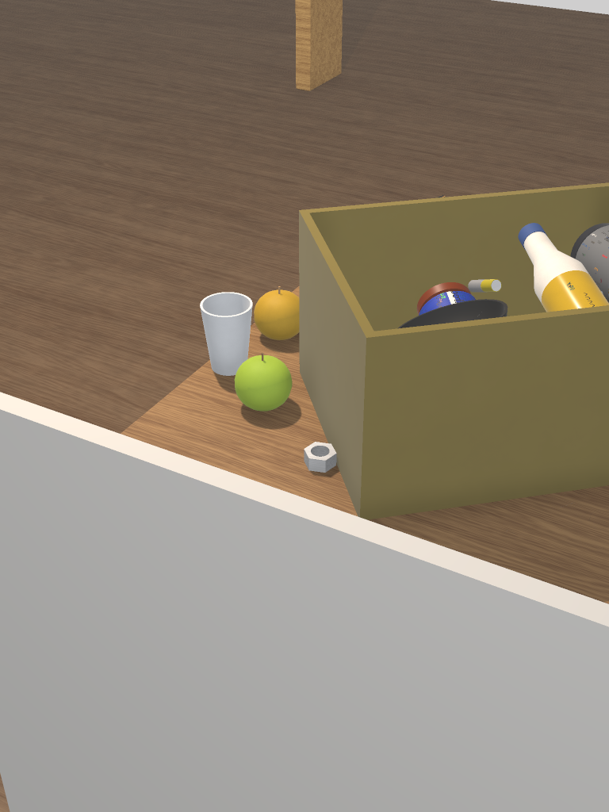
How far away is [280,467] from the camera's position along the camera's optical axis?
1.182 m

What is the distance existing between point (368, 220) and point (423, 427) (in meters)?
0.305

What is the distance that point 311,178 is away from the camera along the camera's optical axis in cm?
351.0

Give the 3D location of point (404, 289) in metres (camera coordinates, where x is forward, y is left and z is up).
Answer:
(1.303, -0.122, 0.143)

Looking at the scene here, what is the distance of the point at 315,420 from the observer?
125.8cm

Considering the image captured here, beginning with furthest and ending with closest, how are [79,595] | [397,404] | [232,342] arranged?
[232,342] → [397,404] → [79,595]

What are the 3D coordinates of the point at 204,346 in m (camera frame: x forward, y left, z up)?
(2.606, 0.246, 0.145)

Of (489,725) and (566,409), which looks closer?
(489,725)

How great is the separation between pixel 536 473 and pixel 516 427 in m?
0.071

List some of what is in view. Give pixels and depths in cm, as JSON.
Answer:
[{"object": "cup", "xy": [227, 330], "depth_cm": 129.6}, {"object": "nut", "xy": [319, 457], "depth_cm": 116.9}]

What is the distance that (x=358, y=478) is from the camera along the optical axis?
108.9 centimetres

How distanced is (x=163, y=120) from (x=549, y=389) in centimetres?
321.4

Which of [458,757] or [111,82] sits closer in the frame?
[458,757]

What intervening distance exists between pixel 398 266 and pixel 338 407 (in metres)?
0.236

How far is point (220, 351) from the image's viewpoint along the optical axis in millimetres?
1318

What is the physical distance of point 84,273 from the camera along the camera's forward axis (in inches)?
115.71

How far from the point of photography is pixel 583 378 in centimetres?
106.5

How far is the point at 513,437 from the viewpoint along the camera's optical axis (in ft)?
3.568
